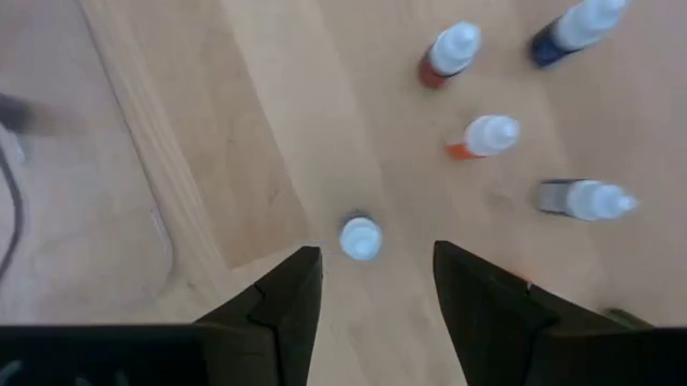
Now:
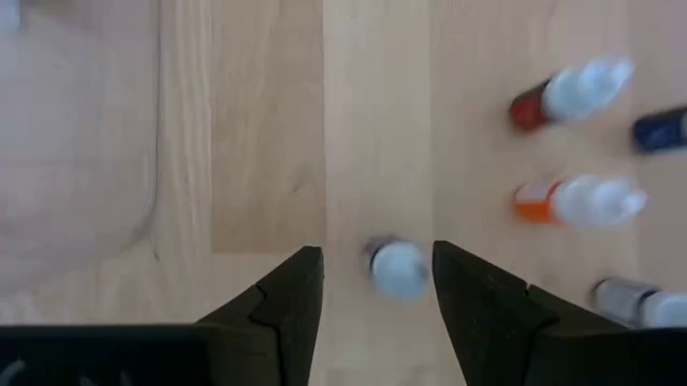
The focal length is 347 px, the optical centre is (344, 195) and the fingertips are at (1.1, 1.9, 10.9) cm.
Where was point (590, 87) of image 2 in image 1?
[454, 49]
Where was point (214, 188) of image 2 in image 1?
[210, 218]
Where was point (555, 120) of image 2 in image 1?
[450, 75]
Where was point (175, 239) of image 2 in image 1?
[199, 268]
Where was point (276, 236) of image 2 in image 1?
[271, 239]
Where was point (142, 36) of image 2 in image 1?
[112, 121]
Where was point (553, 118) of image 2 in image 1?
[447, 75]
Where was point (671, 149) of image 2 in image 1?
[561, 58]
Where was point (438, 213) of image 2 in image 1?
[388, 180]
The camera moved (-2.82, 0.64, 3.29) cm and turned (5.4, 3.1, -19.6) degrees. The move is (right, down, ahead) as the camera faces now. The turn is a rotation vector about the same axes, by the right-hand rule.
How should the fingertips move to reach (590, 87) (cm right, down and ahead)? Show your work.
Match in image 1: (454, 49)
Lens distortion: small
Without the rotation = (454, 49) rotated by (-5.4, -3.1, 19.6) degrees = (466, 127)
Parallax in x = 466 - 590 = -124 px
Pixels from centre = 466 - 344 = 122 px
Depth = (focal length * move right - pixels from centre * move ahead) / parallax = (347 * (-2.82) - 122 * 3.29) / (-124) = (-978.54 - 401.38) / (-124) = -1379.92 / (-124) = 11.1 cm
Right of the camera = (x - centre x) * depth / focal length = (590 - 344) * 11.1 / 347 = 7.9 cm
Down from the camera = (y - centre y) * depth / focal length = (87 - 195) * 11.1 / 347 = -3.5 cm
From the fingertips = (right, down, depth) - fingertips = (7.9, -3.5, 11.1) - (1.1, 1.9, 10.9) = (6.8, -5.4, 0.2) cm
If I closed now, would that point be between the fingertips? no
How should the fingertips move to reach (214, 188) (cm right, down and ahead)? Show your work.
Match in image 1: (210, 218)
Lens distortion: small
Without the rotation = (210, 218) rotated by (-5.4, -3.1, 19.6) degrees = (182, 200)
Parallax in x = 182 - 214 = -32 px
Pixels from centre = 182 - 344 = -162 px
Depth = (focal length * move right - pixels from centre * move ahead) / parallax = (347 * (-2.82) - (-162) * 3.29) / (-32) = (-978.54 - (-532.98)) / (-32) = -445.56 / (-32) = 13.9 cm
Right of the camera = (x - centre x) * depth / focal length = (214 - 344) * 13.9 / 347 = -5.2 cm
Down from the camera = (y - centre y) * depth / focal length = (188 - 195) * 13.9 / 347 = -0.3 cm
From the fingertips = (right, down, depth) - fingertips = (-5.2, -0.3, 13.9) - (1.1, 1.9, 10.9) = (-6.3, -2.2, 3.0) cm
If I closed now, would that point be between the fingertips? no
